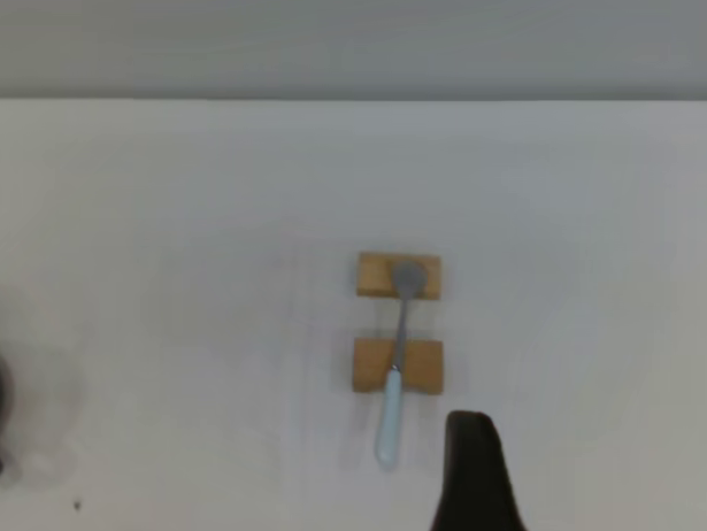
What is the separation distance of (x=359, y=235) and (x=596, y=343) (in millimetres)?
194

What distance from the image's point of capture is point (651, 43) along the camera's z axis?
0.578 m

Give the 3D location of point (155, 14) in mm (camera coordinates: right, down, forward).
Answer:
(-155, -197, 553)

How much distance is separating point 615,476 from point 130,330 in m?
0.353

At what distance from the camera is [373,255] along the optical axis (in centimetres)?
53.4

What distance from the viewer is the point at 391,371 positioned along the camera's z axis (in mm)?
460

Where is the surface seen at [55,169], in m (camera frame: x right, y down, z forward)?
(-0.252, -0.081, 0.595)

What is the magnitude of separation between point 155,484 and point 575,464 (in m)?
0.277

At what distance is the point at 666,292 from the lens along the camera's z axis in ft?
1.726

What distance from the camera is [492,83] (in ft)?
2.045

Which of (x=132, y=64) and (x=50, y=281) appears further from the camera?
(x=132, y=64)

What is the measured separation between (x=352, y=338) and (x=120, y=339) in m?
0.171

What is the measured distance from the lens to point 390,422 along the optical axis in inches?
17.31

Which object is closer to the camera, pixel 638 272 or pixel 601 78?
pixel 638 272

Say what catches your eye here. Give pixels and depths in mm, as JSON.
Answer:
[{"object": "blue spoon", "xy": [391, 401], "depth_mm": 446}]

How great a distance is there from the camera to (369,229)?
1.837ft

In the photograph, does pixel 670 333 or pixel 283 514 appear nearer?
pixel 283 514

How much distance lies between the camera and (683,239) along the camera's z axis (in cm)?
54.8
